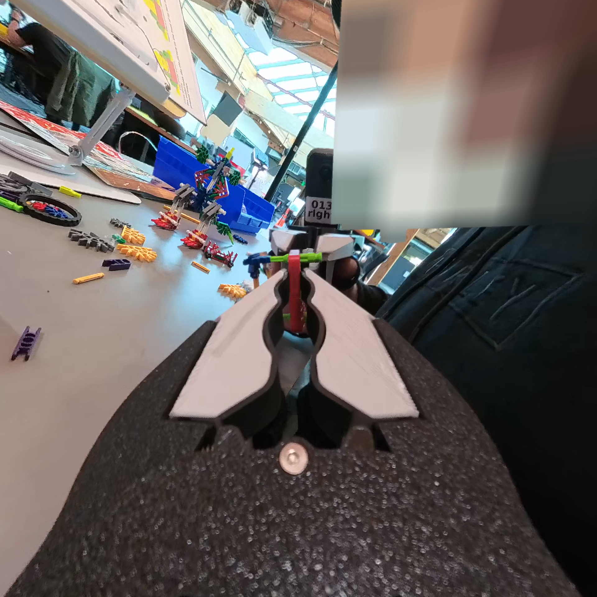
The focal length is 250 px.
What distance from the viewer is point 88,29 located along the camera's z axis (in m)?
0.268

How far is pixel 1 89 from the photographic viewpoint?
11.623 ft

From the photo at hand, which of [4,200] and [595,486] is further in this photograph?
[4,200]

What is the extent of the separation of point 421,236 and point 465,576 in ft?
16.520

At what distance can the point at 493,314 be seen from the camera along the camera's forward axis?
18.9cm

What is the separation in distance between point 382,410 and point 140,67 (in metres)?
0.475

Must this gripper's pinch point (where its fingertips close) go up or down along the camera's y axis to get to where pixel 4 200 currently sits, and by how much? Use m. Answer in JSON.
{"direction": "up", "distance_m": 0.070}

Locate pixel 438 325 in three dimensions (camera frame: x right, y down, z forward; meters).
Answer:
(0.122, 0.024, 0.218)

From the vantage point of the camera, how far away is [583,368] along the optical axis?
129mm

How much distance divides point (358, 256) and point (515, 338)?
3.536 metres

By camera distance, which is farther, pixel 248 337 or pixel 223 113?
pixel 223 113

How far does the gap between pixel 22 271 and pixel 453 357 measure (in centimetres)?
30.9

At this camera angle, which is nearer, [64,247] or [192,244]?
[64,247]

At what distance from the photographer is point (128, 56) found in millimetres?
307

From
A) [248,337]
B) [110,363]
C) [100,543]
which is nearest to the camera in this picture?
[100,543]

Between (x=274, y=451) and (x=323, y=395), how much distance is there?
21 millimetres

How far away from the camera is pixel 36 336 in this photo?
134mm

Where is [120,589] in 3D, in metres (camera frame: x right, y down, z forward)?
(-0.026, 0.042, 0.037)

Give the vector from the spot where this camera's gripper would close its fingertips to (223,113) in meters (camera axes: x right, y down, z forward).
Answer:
(-0.738, -1.814, 2.319)

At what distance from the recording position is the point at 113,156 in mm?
602

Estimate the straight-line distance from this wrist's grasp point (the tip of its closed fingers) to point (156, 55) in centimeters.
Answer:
48.3

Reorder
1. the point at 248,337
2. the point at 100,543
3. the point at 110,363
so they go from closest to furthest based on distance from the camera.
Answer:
the point at 100,543 < the point at 248,337 < the point at 110,363

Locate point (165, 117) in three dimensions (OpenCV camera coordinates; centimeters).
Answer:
(-106.9, -145.4, 201.4)

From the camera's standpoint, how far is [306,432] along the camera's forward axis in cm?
19.0

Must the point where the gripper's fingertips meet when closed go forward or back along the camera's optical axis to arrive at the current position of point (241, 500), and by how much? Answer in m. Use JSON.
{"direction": "back", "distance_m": 0.106}

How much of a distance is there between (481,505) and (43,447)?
150mm

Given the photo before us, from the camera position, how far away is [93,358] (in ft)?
0.477
